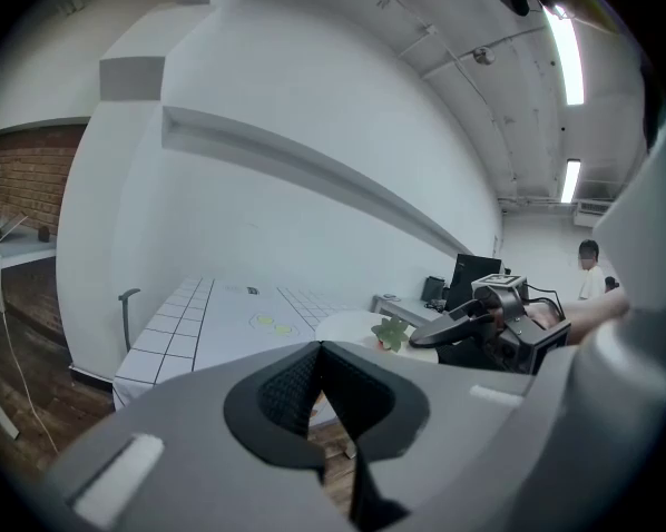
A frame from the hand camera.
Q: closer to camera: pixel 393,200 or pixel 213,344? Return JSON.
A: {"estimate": "pixel 213,344"}
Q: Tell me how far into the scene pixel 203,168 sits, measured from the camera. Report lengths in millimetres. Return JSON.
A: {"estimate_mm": 522}
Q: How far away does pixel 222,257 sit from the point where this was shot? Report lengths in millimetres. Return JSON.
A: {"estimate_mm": 642}
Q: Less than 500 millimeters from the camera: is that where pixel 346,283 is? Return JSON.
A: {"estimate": false}
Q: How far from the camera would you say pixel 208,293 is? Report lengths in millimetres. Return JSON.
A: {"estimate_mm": 497}
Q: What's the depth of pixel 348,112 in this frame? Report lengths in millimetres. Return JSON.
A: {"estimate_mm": 629}
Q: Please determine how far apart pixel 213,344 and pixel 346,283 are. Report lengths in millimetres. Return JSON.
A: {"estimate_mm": 767}
